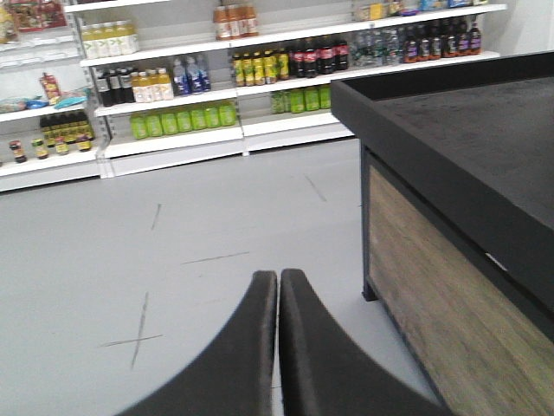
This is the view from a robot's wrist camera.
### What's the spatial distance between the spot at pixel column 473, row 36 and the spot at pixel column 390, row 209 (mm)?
2328

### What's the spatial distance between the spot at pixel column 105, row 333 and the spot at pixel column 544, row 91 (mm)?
1556

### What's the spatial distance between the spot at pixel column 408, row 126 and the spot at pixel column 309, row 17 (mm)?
2495

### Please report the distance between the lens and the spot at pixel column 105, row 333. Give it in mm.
1499

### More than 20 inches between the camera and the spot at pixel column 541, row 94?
yes

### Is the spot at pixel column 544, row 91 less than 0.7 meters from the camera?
no

